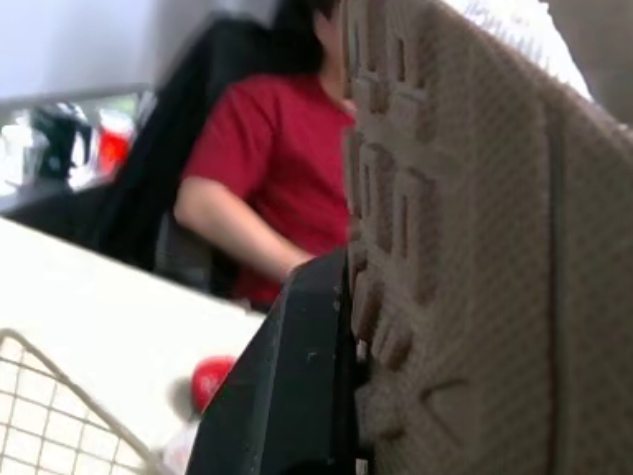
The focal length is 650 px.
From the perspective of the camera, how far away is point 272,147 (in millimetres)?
1011

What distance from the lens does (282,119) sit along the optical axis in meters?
1.005

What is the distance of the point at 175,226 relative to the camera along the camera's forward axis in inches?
40.94

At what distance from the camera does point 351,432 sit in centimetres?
6.4

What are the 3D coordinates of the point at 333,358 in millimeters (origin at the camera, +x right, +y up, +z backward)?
(2, -13, -69)

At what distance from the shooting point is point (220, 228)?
973mm

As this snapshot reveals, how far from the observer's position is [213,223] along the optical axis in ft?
3.202

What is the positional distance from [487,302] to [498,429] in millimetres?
11

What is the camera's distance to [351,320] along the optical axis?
72mm

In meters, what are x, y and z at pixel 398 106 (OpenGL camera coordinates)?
(0.008, 0.013, -0.065)

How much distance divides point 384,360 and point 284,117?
3.162 ft

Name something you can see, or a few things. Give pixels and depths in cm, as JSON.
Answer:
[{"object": "ribbed sole", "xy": [574, 347], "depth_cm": 5.0}]

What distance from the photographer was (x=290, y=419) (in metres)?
0.063
